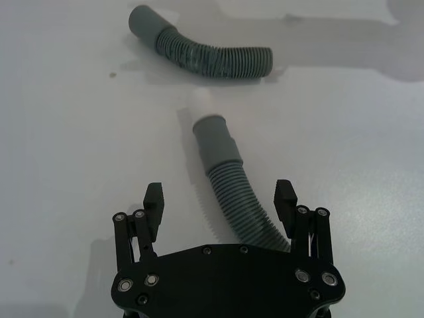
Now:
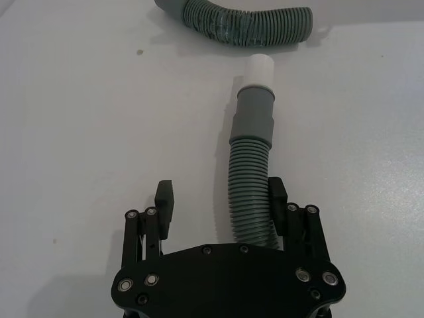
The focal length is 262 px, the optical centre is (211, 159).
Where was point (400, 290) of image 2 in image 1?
[341, 305]
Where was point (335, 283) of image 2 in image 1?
on the gripper
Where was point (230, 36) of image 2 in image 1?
[199, 67]
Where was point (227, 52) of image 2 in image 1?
[196, 81]
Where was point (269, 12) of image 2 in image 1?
[235, 50]
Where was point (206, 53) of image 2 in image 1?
[176, 81]
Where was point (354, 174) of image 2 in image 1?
[305, 199]
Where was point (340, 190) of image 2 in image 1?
hidden
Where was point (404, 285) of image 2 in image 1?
[344, 301]
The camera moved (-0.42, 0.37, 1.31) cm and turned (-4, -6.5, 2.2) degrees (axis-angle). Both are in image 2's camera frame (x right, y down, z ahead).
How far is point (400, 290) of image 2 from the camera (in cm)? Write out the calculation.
In image 1: (341, 305)
Lens distortion: small
Without the rotation = (341, 305) rotated by (4, 6.5, -2.2) degrees = (380, 285)
Disparity in x = 380 - 400 = -20 px
Pixels from centre = 380 - 211 = 169 px
Depth = (focal length * move right - pixels from centre * move ahead) / disparity = (262 * (-0.42) - 169 * 1.31) / (-20) = (-110.04 - 221.39) / (-20) = -331.43 / (-20) = 16.6 cm
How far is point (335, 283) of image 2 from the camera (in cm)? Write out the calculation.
In image 1: it moves with the camera, so can't triangulate
Depth by eye ≈ 10.0 cm
